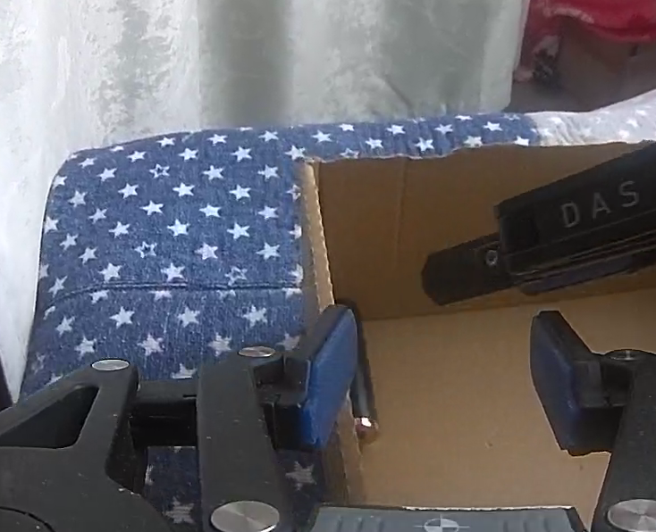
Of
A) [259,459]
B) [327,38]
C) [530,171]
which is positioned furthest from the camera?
[327,38]

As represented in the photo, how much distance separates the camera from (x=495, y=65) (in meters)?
1.013

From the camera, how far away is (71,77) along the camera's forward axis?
43.6 centimetres

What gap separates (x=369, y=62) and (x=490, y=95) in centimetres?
20.2

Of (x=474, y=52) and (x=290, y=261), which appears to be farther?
(x=474, y=52)

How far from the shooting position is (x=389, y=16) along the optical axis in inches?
39.01

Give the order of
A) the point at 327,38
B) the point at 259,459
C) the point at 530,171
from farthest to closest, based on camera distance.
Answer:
the point at 327,38, the point at 530,171, the point at 259,459

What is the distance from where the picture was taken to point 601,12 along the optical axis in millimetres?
1194

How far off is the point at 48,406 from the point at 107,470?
0.066 feet

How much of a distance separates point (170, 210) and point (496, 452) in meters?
0.243

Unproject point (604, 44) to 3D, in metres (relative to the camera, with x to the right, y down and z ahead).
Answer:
(0.569, -0.456, 1.250)

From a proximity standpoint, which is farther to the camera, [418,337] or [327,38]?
[327,38]

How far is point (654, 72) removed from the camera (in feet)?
3.783

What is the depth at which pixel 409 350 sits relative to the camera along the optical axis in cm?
34.3

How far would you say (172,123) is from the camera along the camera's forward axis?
580 millimetres

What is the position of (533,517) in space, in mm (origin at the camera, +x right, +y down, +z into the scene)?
(20, 27, 65)

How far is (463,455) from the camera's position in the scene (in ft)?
0.984

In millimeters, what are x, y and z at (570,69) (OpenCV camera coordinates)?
(513, -416, 1316)

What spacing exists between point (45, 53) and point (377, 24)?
0.718 metres

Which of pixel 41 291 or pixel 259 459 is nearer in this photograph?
pixel 259 459

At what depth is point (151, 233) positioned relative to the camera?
39.9 cm

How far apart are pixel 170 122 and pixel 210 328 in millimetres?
280

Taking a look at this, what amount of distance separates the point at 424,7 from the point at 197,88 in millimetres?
527
